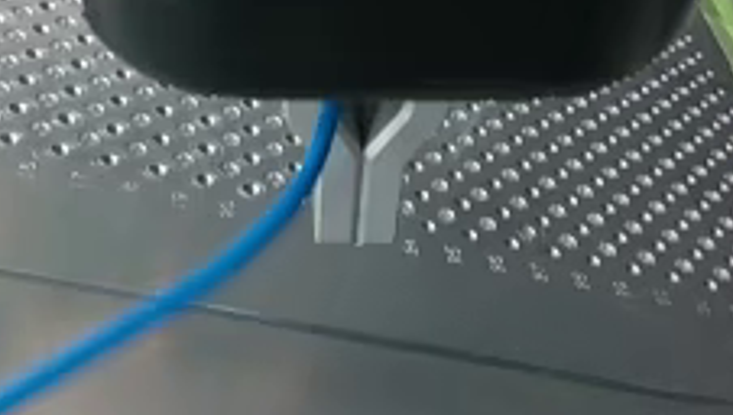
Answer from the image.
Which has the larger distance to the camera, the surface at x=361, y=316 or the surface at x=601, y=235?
That would be the surface at x=601, y=235.

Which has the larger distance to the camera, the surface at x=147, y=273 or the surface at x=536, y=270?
That would be the surface at x=536, y=270.

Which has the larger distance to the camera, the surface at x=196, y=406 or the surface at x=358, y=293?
That would be the surface at x=358, y=293.

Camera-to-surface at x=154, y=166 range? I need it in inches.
I'd say 15.7 in.

